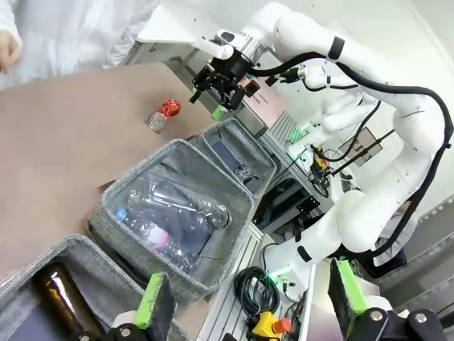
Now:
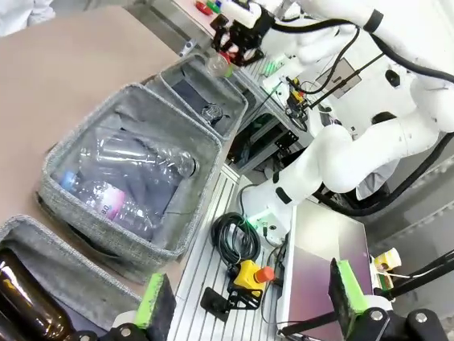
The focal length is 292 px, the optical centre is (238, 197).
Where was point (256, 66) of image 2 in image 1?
[283, 133]
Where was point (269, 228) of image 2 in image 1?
[289, 284]
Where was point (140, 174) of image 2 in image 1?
[179, 220]
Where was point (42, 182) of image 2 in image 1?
[98, 212]
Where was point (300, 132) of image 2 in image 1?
[321, 197]
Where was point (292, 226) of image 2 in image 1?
[311, 283]
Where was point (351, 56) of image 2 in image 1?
[373, 126]
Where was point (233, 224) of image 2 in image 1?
[255, 278]
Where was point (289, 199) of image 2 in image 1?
[309, 258]
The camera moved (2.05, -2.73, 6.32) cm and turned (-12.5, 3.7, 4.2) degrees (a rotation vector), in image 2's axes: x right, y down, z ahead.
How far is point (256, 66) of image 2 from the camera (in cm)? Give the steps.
Match in image 1: (283, 133)
Lens distortion: too large to triangulate
Estimated depth ≈ 192.1 cm
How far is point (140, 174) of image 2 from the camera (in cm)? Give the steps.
Match in image 1: (179, 220)
Lens distortion: too large to triangulate
Estimated depth ≈ 51.7 cm
